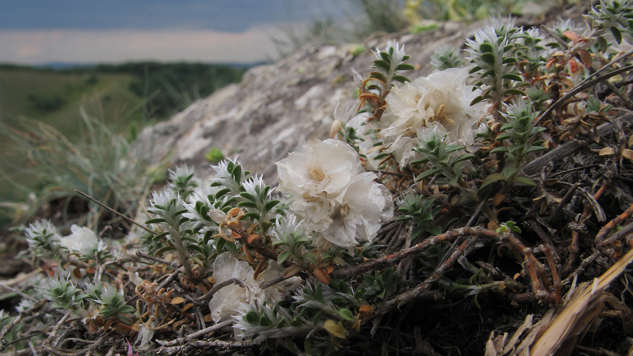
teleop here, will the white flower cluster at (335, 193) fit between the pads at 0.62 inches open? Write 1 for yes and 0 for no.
0
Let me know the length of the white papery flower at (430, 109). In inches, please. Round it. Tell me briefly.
Roughly 1 inch.
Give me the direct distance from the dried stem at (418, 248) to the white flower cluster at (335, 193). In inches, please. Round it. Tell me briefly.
Close to 1 inch.
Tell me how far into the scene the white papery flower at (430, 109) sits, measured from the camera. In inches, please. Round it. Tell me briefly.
Estimated at 4 inches.
